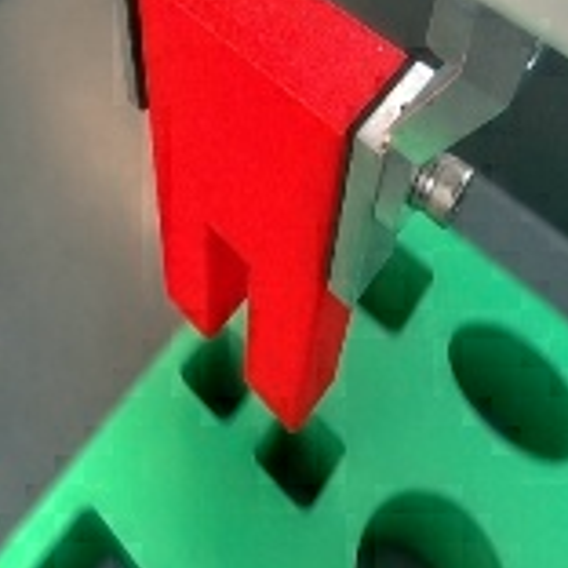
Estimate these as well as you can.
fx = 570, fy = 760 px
Is pixel (x=121, y=500) less than 400mm away from where the picture was taken?
Answer: Yes.
Is pixel (x=456, y=267) less than 200mm away from where the picture was taken?
Answer: No.
Is pixel (x=253, y=260) less than 100mm away from where the picture was taken?
Answer: No.
